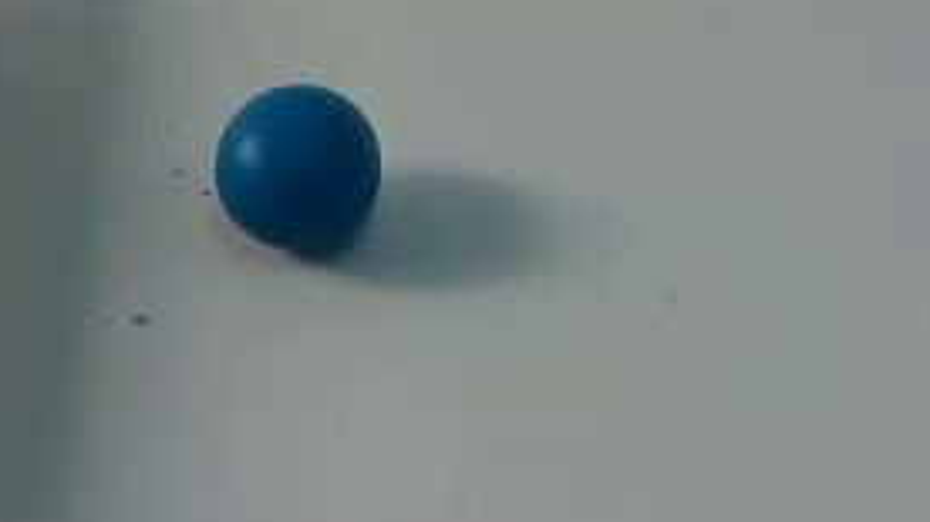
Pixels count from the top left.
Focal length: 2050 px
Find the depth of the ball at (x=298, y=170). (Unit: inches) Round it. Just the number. 20
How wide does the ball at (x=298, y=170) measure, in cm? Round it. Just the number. 4
